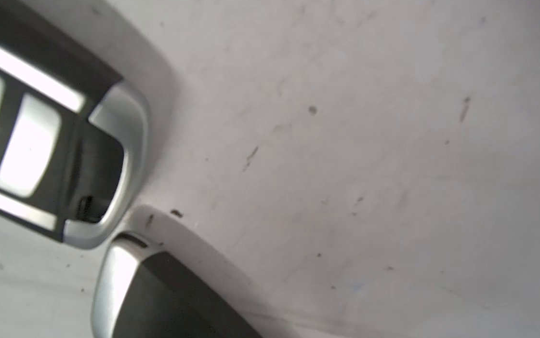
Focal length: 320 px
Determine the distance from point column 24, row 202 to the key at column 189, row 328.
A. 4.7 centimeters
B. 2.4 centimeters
A
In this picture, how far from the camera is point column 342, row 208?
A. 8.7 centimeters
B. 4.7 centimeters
A
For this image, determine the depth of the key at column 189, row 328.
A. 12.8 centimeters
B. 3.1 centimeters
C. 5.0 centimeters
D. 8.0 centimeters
D
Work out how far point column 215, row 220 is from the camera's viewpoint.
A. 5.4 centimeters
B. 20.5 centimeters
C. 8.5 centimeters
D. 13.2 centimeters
C
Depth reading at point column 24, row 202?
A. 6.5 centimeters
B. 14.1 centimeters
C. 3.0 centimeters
A
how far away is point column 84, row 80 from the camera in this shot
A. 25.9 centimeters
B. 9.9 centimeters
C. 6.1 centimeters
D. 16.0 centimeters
C
